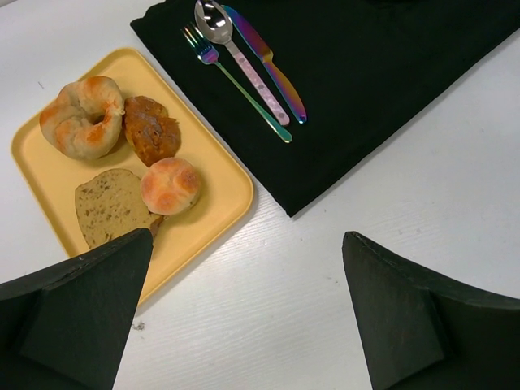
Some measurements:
From the wrist camera view, how far is the bread near (110, 209) from the fingertips (mm)? Digits only. 258
pointing line of jaws within 30mm of the knife nope
How far are the tips of the gripper jaws from the fork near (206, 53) (mm)? Digits only. 332
Left or right: which way must the jaws travel to line up with the yellow tray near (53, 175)? left
How far past the fingertips, in the pointing direction, is the yellow tray (mm)? Digits only. 200
